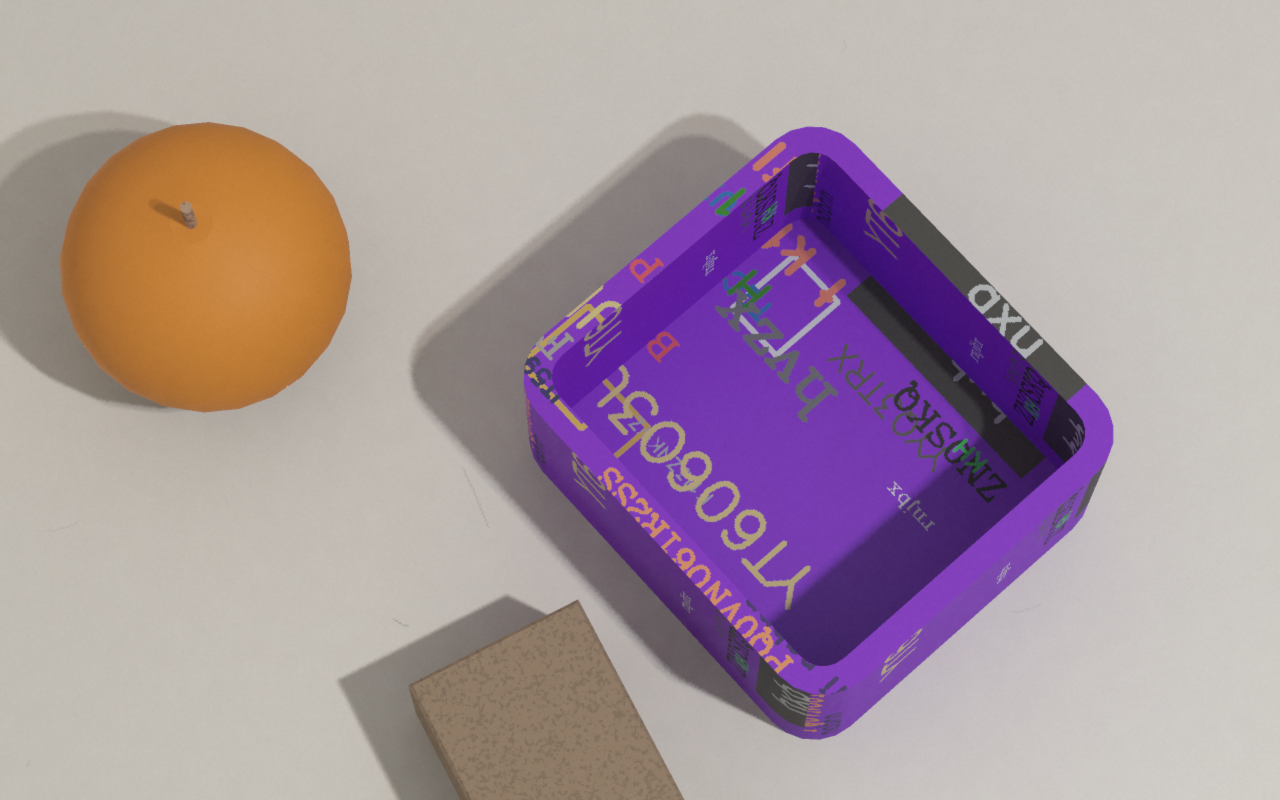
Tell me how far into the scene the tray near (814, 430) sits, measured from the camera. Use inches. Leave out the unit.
33.5
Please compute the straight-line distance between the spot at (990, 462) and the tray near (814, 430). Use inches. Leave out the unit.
1.6
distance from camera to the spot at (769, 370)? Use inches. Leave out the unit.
33.7
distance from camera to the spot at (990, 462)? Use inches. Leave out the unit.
33.5
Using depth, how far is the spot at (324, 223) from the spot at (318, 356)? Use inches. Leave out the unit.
1.2
